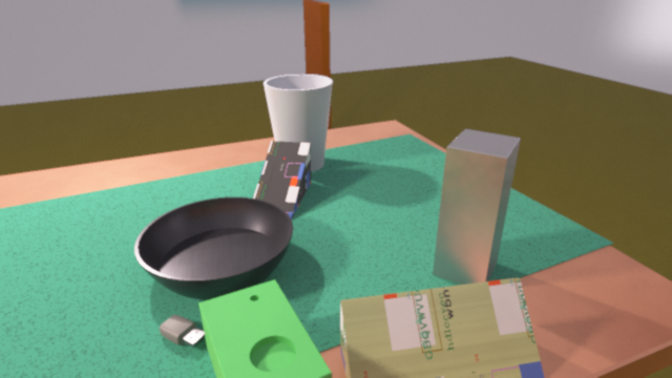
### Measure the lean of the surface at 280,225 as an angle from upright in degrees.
24 deg

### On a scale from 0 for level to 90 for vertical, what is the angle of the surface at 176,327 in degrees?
2 deg

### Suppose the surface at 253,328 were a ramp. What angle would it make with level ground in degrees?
0 deg

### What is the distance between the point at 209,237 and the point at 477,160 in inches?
10.1 inches

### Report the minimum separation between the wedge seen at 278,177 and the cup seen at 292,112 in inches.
0.7 inches

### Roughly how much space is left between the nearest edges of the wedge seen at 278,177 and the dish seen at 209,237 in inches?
0.9 inches

